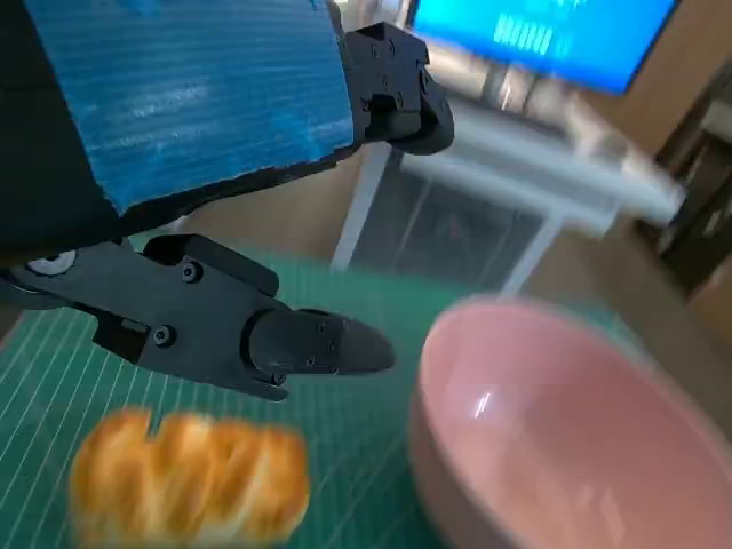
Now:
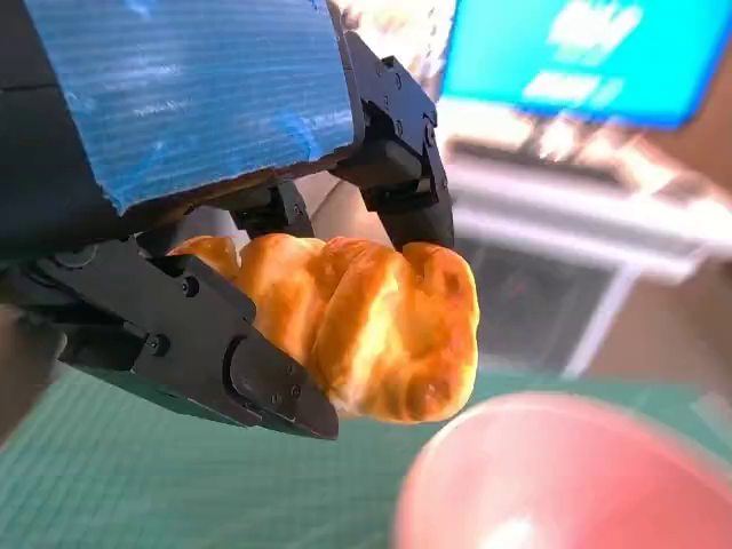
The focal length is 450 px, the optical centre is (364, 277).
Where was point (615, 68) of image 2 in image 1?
[572, 22]
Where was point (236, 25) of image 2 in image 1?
on the gripper
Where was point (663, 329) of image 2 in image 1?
[571, 276]
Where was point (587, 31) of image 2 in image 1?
out of view
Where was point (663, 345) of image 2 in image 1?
[570, 290]
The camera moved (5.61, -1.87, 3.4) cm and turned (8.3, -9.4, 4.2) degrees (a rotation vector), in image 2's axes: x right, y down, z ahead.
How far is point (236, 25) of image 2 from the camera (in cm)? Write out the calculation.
Match in image 1: it moves with the camera, so can't triangulate
Depth by eye ≈ 6.1 cm
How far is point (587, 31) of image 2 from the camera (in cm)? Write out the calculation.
Match in image 1: out of view, so can't triangulate
Depth by eye ≈ 101.1 cm
